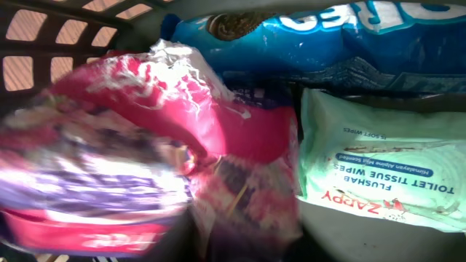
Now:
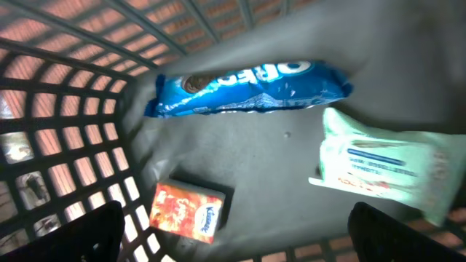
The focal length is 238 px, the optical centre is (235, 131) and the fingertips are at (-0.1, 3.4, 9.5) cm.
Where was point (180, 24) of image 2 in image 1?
out of view
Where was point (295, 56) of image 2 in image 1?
out of view
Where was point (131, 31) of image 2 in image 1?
out of view
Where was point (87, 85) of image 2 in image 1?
[47, 35]
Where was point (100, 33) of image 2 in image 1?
out of view
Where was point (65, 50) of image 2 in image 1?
out of view
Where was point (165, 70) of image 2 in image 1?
[179, 9]
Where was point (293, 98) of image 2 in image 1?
[420, 73]
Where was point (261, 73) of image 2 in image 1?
[367, 14]
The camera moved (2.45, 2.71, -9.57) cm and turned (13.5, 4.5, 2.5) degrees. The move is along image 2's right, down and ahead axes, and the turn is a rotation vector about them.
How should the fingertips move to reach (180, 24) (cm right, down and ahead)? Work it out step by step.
In image 1: out of view, so can't triangulate
Estimated depth ≈ 18.8 cm
Right of the camera ≈ -4.4 cm
Down from the camera ≈ -8.6 cm
From the fingertips = (right, down, depth) - fingertips = (-4.4, -8.6, 18.8) - (-0.1, 3.4, 9.5) = (-4.3, -12.0, 9.3) cm
If I closed now, would that point be between the fingertips? no
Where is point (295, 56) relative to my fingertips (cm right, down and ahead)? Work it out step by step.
In image 1: out of view, so can't triangulate
Estimated depth ≈ 25.1 cm
Right of the camera = (x - centre x) · depth / focal length = (295 - 235) · 25.1 / 238 = 6.3 cm
Down from the camera = (y - centre y) · depth / focal length = (56 - 131) · 25.1 / 238 = -7.9 cm
From the fingertips = (right, down, depth) - fingertips = (6.3, -7.9, 25.1) - (-0.1, 3.4, 9.5) = (6.4, -11.3, 15.6) cm
If I closed now, would that point be between the fingertips? no
